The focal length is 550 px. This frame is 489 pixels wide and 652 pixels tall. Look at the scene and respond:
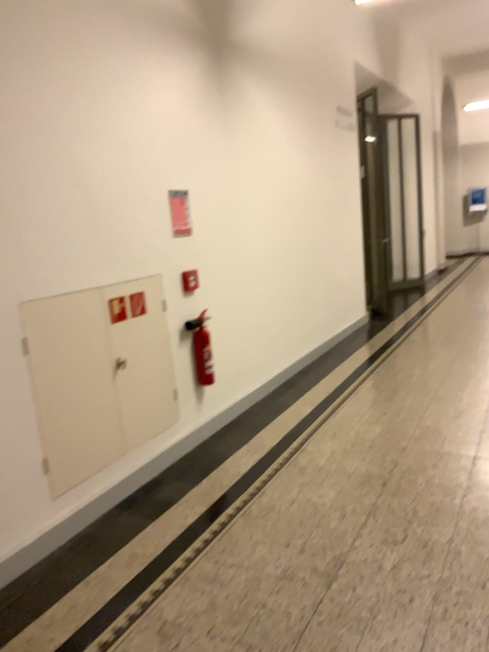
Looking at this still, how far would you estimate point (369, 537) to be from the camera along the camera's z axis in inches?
97.7

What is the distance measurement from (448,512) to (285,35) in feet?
13.9

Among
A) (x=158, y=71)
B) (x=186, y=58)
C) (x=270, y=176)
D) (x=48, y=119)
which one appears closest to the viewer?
(x=48, y=119)

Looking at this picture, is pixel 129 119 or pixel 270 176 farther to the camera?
pixel 270 176

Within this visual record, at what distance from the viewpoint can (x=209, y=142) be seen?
399 centimetres

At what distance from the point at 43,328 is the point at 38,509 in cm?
87

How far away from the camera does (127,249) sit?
322cm

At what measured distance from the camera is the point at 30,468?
102 inches

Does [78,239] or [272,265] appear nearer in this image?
[78,239]

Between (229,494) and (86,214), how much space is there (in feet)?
5.56

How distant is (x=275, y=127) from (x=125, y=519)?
11.5 ft

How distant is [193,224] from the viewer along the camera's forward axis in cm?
382

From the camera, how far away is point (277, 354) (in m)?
4.93

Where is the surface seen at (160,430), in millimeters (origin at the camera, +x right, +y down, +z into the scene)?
(-531, 715, 3510)

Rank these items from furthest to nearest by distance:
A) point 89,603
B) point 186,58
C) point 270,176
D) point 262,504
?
1. point 270,176
2. point 186,58
3. point 262,504
4. point 89,603

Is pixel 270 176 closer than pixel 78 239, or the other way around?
pixel 78 239

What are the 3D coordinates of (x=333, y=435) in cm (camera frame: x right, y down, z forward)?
(60, 78, 365)

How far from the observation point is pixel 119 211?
316cm

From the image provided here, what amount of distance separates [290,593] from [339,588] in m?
0.19

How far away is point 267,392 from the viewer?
4.68 metres

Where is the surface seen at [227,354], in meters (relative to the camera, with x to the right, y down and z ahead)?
(-0.13, 0.27, 4.26)

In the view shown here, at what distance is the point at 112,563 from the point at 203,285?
2.03 m

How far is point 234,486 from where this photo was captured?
10.1 ft
